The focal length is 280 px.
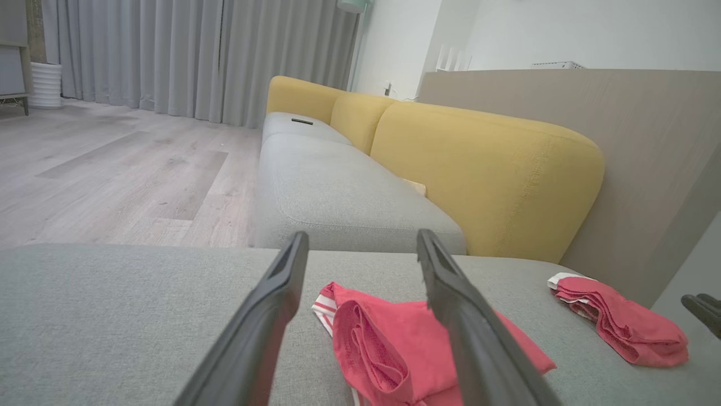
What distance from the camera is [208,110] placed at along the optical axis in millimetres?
3192

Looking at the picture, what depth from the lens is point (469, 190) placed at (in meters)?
0.87

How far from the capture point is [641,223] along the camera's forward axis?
0.70m

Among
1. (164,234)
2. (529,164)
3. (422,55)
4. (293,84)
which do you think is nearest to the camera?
(529,164)

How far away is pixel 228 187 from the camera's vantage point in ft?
5.09

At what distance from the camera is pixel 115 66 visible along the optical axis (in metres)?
2.77

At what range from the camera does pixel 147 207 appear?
113.8 cm

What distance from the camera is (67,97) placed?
8.938ft

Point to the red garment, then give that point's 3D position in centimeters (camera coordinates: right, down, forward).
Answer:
(405,344), at (3.6, 10.2, 21.8)

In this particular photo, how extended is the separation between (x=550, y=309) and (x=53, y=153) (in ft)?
7.39

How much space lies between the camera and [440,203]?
39.65 inches

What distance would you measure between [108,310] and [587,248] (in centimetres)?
108.7

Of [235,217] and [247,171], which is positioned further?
[247,171]

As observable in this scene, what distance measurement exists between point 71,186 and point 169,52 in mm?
2513

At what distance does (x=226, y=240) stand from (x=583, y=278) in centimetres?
108.1

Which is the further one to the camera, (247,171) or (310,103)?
(310,103)

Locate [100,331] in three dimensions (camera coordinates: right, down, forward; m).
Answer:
(-0.225, 0.101, 0.227)

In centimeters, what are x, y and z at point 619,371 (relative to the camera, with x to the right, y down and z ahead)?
(32.2, 19.3, 32.3)
